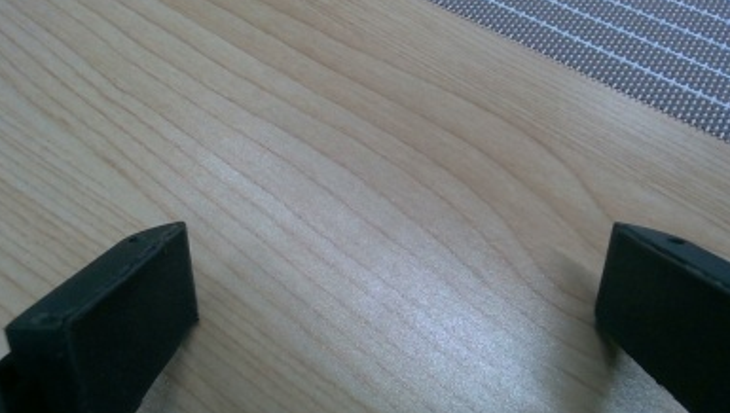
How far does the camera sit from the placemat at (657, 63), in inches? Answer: 5.2 in.
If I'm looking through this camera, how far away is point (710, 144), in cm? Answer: 11.9 cm.
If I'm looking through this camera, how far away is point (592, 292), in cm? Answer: 9.9 cm.
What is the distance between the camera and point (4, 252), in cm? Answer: 10.1 cm.
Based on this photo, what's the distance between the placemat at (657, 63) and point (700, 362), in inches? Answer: 4.2 in.
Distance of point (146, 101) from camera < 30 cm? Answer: Yes.
